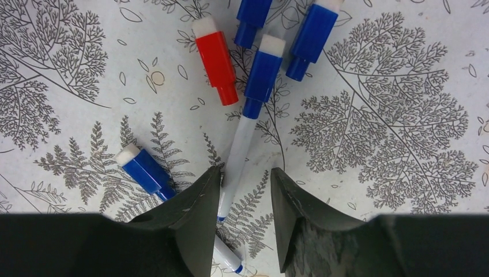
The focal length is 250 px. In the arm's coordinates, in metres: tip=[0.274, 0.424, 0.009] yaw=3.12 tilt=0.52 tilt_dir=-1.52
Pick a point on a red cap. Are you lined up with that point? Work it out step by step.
Red cap: at (211, 43)
Spot straight below the gripper: (245, 169)
Error right in the picture ≈ -0.016 m
Error up in the picture ≈ 0.072 m
Picture right, in the arm's axes = (cos(yaw), sin(yaw)) = (cos(3.12), sin(3.12)) = (-1.000, 0.022)
Picture up, in the arm's axes = (-sin(yaw), cos(yaw)) = (-0.022, -1.000)
Move = error right · picture right + error up · picture up = -0.016 · (-1.000, 0.022) + 0.072 · (-0.022, -1.000) = (0.014, -0.072) m
Target = tip + move = (0.274, 0.424) + (0.014, -0.072) = (0.288, 0.352) m
Length of the move = √(0.014² + (-0.072)²) = 0.073 m
Lined up (within 0.02 m)? 0.073 ≥ 0.02, so no
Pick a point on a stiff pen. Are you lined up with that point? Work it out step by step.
Stiff pen: at (267, 60)
Spot straight below the gripper: (245, 169)
Error right in the picture ≈ 0.011 m
Error up in the picture ≈ 0.064 m
Picture right, in the arm's axes = (cos(yaw), sin(yaw)) = (cos(3.12), sin(3.12)) = (-1.000, 0.022)
Picture up, in the arm's axes = (-sin(yaw), cos(yaw)) = (-0.022, -1.000)
Move = error right · picture right + error up · picture up = 0.011 · (-1.000, 0.022) + 0.064 · (-0.022, -1.000) = (-0.012, -0.064) m
Target = tip + move = (0.274, 0.424) + (-0.012, -0.064) = (0.262, 0.360) m
Length of the move = √((-0.012)² + (-0.064)²) = 0.065 m
Lined up (within 0.02 m)? 0.065 ≥ 0.02, so no
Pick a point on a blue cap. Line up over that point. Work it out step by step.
Blue cap: at (250, 11)
Spot straight below the gripper: (245, 169)
Error right in the picture ≈ 0.003 m
Error up in the picture ≈ 0.085 m
Picture right, in the arm's axes = (cos(yaw), sin(yaw)) = (cos(3.12), sin(3.12)) = (-1.000, 0.022)
Picture up, in the arm's axes = (-sin(yaw), cos(yaw)) = (-0.022, -1.000)
Move = error right · picture right + error up · picture up = 0.003 · (-1.000, 0.022) + 0.085 · (-0.022, -1.000) = (-0.005, -0.085) m
Target = tip + move = (0.274, 0.424) + (-0.005, -0.085) = (0.269, 0.339) m
Length of the move = √((-0.005)² + (-0.085)²) = 0.085 m
Lined up to begin with (within 0.02 m)? 0.085 ≥ 0.02, so no
